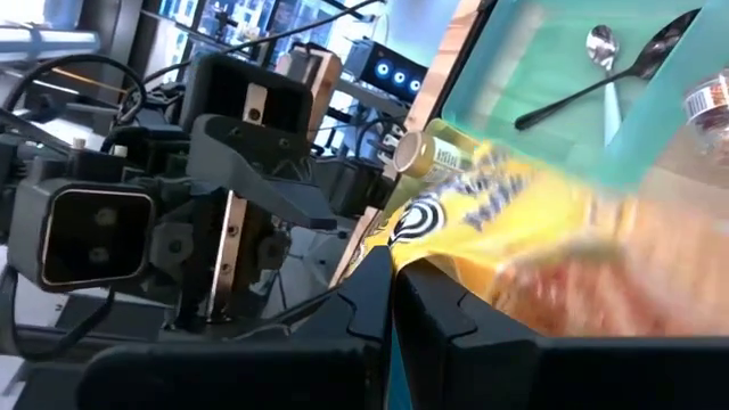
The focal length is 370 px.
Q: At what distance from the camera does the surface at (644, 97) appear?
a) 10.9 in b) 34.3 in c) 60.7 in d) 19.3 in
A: a
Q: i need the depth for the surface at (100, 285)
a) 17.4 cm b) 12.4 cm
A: a
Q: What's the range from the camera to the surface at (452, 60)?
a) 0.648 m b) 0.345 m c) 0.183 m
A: a
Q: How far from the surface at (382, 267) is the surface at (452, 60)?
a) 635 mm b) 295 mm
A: a
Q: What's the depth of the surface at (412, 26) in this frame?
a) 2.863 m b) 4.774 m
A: a
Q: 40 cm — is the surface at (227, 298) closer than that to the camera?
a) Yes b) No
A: a
